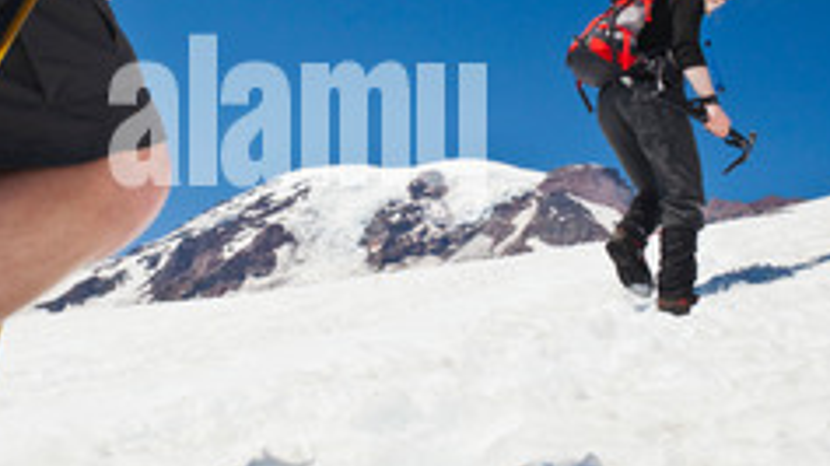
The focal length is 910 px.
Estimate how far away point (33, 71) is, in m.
1.123
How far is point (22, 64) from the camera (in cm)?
112.1
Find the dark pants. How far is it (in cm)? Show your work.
Location: (656, 176)
Endpoints: (635, 85), (688, 292)
Span in pixels = sqrt((688 - 635)^2 + (292 - 85)^2) = 214 px
Actual span: about 75.9 cm
Depth = focal length * actual span / span in pixels = 910 * 75.9 / 214 = 322.8 cm
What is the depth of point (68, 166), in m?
1.162
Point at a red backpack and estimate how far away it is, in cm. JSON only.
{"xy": [618, 29], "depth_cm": 335.5}
